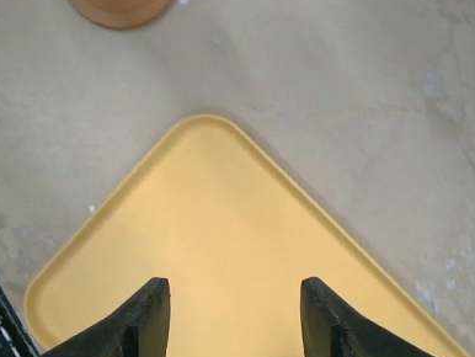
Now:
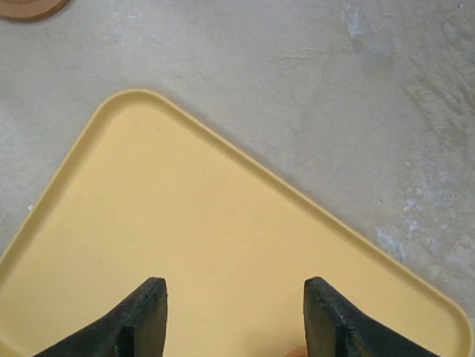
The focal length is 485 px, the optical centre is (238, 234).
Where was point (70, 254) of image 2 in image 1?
[123, 257]
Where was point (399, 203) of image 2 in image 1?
[441, 262]
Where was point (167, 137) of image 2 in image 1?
[234, 163]
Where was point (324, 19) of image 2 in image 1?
[403, 75]
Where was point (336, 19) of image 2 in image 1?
[414, 77]
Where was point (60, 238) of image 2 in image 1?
[116, 241]
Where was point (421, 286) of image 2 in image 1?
[448, 342]
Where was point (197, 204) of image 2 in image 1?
[251, 232]
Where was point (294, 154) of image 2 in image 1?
[351, 199]
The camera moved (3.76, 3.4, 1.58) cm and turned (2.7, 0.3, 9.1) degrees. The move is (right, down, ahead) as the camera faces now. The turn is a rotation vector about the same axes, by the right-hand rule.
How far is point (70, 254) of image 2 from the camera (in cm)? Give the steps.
Match in image 1: (123, 257)
Lens distortion: small
With the camera's turn undone = (123, 257) rotated by (-2.7, -0.3, -9.1) degrees = (127, 298)
Disparity in x = 127 - 70 = 57 px
Pixels from centre = 127 - 238 = -111 px
Depth = (focal length * move right - pixels from centre * move ahead) / disparity = (485 * 3.76 - (-111) * 1.58) / 57 = (1823.6 - (-175.38)) / 57 = 1998.98 / 57 = 35.1 cm
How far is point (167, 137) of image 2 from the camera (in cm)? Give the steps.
Match in image 1: (234, 163)
Lens distortion: small
With the camera's turn undone = (234, 163) rotated by (-2.7, -0.3, -9.1) degrees = (222, 188)
Disparity in x = 222 - 167 = 55 px
Pixels from centre = 222 - 238 = -16 px
Depth = (focal length * move right - pixels from centre * move ahead) / disparity = (485 * 3.76 - (-16) * 1.58) / 55 = (1823.6 - (-25.28)) / 55 = 1848.88 / 55 = 33.6 cm
